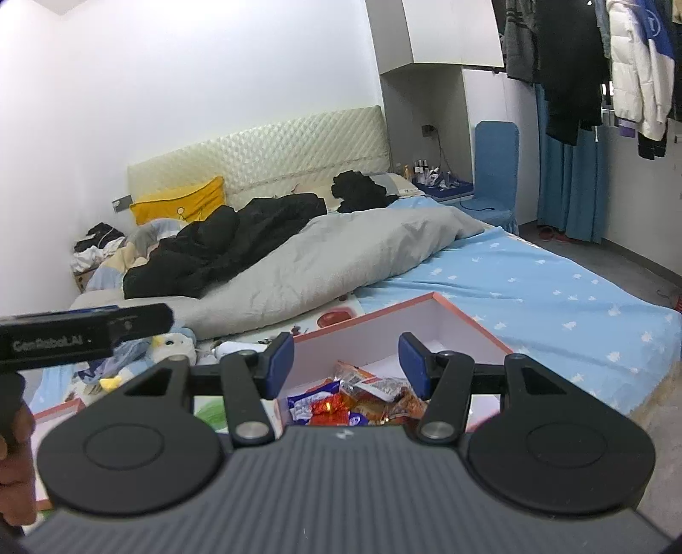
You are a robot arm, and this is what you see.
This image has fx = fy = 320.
Tell me by how much the spot at (408, 100) is farther from the camera than the grey blanket at pixel (333, 264).
120 centimetres

Tell me by how much the headboard at pixel (264, 158) is farther from the camera than the spot at (577, 310).
134 centimetres

Tell me by how much the spot at (154, 150) is farther from the camera than the spot at (405, 273).
87 centimetres

Estimate, in the real 3D scene, the distance from the grey blanket at pixel (333, 264) to the spot at (442, 118).
172 centimetres

distance from camera to the spot at (363, 158)?
210 centimetres

distance from camera to the spot at (442, 118)?
200 centimetres

In three-dimensional space, how far apart are the spot at (316, 68) and the spot at (408, 100)?
70 centimetres

